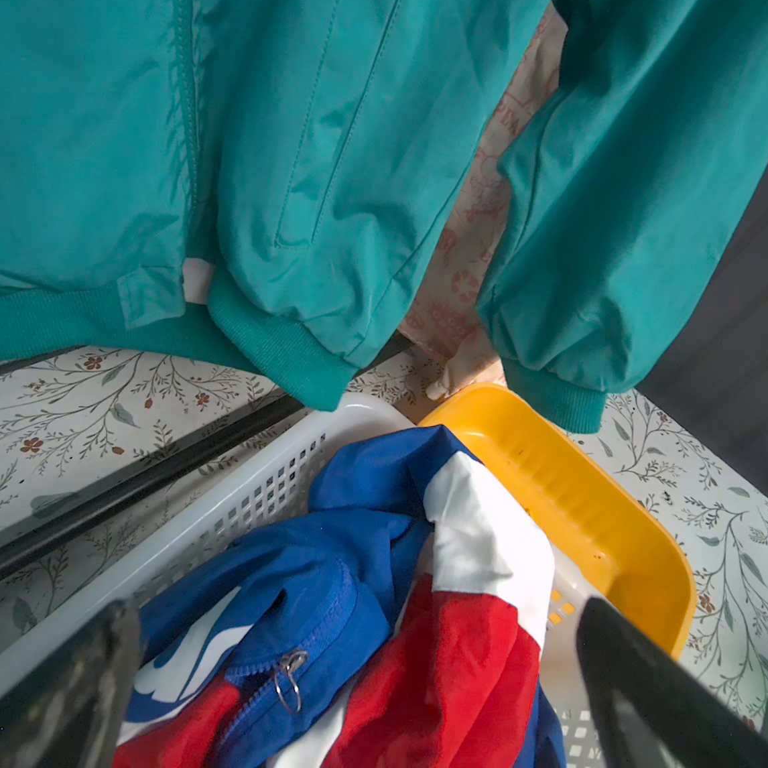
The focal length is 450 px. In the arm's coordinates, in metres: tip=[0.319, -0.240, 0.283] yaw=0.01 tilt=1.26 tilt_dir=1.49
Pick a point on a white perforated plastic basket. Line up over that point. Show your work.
White perforated plastic basket: at (261, 492)
Where the gripper would land: (270, 734)
Error right in the image: about -0.017 m
Error up in the image: about 0.126 m
Image right, in the arm's axes = (cos(yaw), sin(yaw)) = (cos(0.01), sin(0.01)) = (1.000, 0.010)
Image up, in the arm's axes = (-sin(yaw), cos(yaw)) = (-0.010, 1.000)
Move = error right * image right + error up * image up = -0.017 * (1.000, 0.010) + 0.126 * (-0.010, 1.000) = (-0.018, 0.126) m
Target = tip + move = (0.319, -0.240) + (-0.018, 0.126) = (0.301, -0.114) m
Length of the move = sqrt((-0.018)^2 + 0.126^2) = 0.127 m
Already lined up (within 0.02 m)? 0.127 >= 0.02, so no
